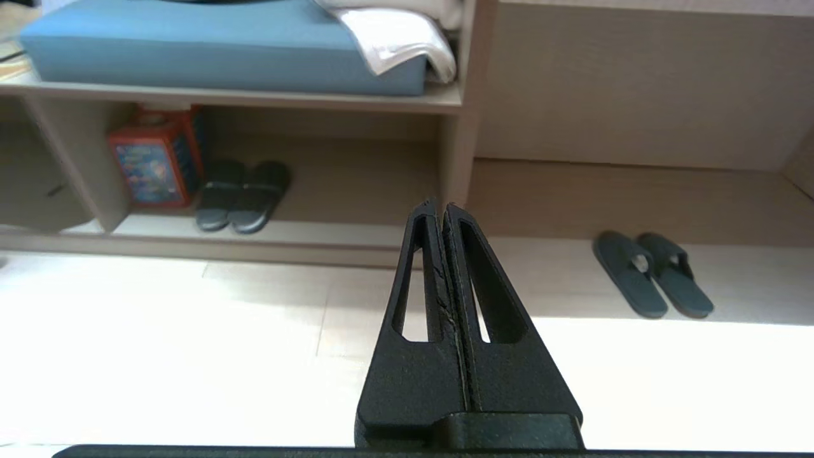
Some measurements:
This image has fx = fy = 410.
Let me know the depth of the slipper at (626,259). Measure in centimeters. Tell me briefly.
From the viewpoint of this photo, the slipper at (626,259) is 100.9 centimeters away.

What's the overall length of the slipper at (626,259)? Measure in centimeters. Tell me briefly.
From one end to the other, the slipper at (626,259) is roughly 25.2 centimeters.

